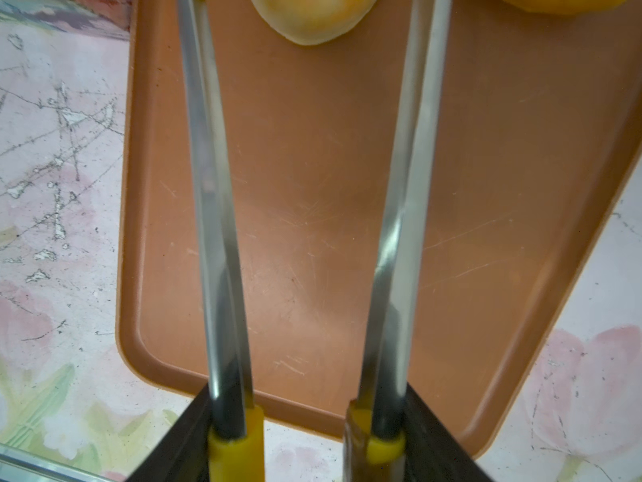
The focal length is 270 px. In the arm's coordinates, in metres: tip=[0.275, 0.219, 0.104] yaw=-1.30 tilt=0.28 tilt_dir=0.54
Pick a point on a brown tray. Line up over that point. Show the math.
Brown tray: at (556, 89)
Where the gripper would land: (314, 292)
Gap right in the image: about 0.125 m
Gap up in the image: about 0.113 m
Image right, in the arm's axes = (cos(yaw), sin(yaw)) = (cos(-1.30), sin(-1.30)) = (0.267, -0.964)
Image up, in the arm's axes = (-sin(yaw), cos(yaw)) = (0.964, 0.267)
Move = gap right * image right + gap up * image up = 0.125 * (0.267, -0.964) + 0.113 * (0.964, 0.267) = (0.142, -0.090) m
New position = tip + move = (0.275, 0.219) + (0.142, -0.090) = (0.417, 0.129) m
Length of the move = sqrt(0.142^2 + (-0.090)^2) = 0.168 m
Lined up before moving (within 0.02 m)? 0.168 >= 0.02, so no
